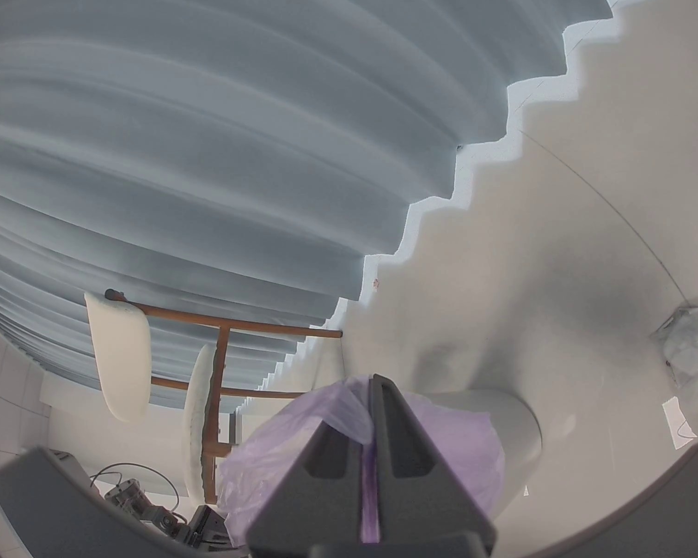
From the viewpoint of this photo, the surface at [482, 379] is 35.7 centimeters away.
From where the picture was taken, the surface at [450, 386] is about 40.9 centimeters away.
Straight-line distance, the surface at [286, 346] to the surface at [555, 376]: 101.9 centimeters.
